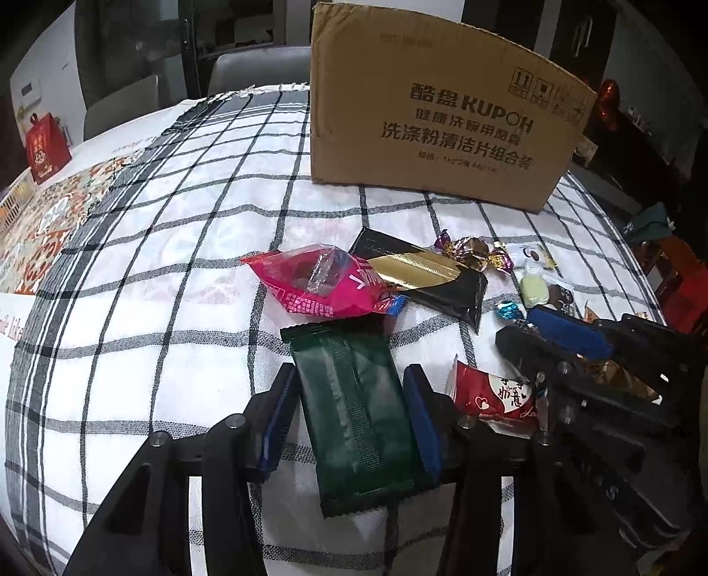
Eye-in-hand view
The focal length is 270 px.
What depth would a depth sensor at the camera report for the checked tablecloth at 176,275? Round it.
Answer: 0.15 meters
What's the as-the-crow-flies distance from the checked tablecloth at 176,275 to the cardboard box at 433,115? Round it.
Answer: 0.21 meters
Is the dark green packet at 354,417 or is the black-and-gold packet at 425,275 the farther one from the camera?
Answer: the black-and-gold packet
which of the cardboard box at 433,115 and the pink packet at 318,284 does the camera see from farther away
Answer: the cardboard box
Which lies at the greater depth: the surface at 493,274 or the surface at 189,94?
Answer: the surface at 189,94
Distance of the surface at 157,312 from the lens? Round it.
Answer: 0.14 meters
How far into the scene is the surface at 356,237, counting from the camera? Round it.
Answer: 0.18 meters
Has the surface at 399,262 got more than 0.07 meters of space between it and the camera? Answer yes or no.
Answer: yes
